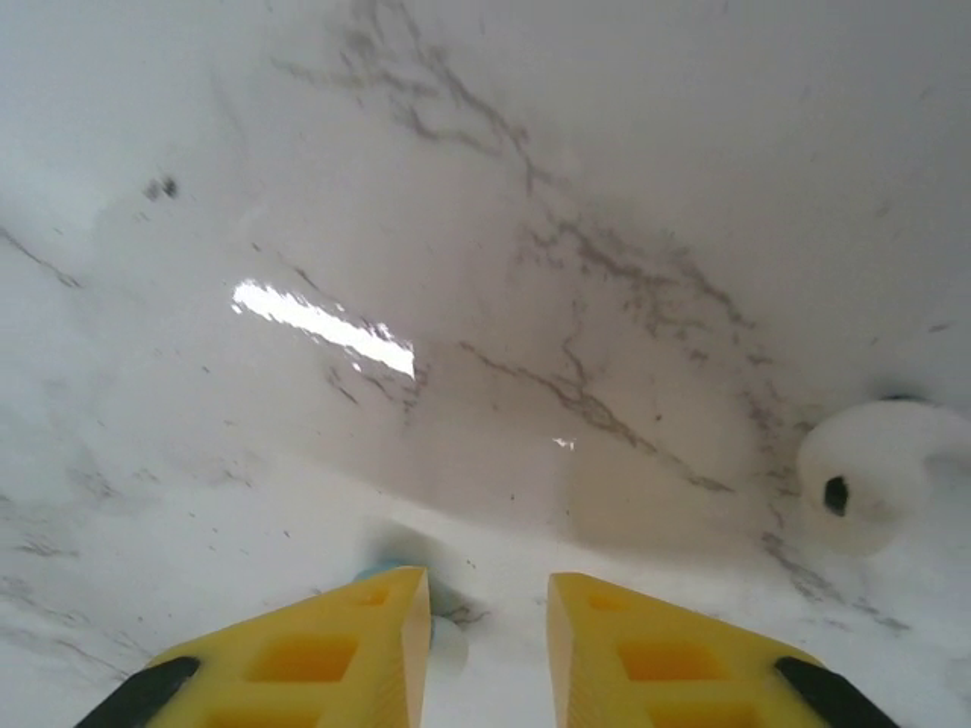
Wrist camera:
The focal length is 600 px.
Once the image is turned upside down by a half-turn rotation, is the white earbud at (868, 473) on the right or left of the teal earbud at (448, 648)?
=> left
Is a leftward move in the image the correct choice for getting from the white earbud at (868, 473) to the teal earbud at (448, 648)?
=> yes
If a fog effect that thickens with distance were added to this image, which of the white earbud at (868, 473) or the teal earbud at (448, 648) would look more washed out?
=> the teal earbud
